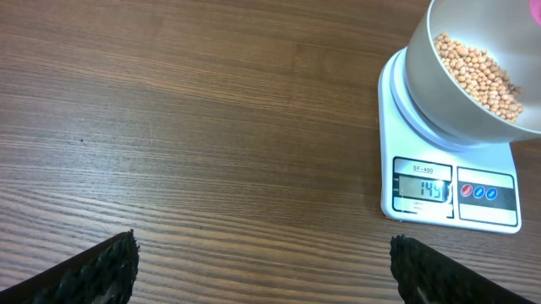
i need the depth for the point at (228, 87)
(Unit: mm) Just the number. 304
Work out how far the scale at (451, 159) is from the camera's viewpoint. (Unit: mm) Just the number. 287
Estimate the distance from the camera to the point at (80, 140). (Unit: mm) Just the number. 260
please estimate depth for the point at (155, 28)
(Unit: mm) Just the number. 317
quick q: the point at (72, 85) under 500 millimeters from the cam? Yes.
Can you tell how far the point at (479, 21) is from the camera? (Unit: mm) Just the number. 299
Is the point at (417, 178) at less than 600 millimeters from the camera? Yes.
